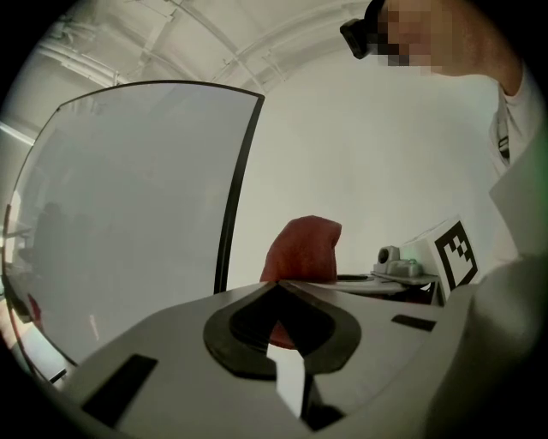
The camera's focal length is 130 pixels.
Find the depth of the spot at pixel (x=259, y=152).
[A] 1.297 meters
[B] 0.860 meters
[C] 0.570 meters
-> B
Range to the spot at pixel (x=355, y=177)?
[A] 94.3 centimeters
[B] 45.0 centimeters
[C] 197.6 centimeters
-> B
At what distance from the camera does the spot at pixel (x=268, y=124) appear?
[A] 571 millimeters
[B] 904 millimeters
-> B
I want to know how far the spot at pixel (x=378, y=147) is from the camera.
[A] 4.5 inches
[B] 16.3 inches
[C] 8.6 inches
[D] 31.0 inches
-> B
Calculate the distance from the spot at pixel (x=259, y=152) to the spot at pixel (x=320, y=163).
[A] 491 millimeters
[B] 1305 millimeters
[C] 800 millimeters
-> A
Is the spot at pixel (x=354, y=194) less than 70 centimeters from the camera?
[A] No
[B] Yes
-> B
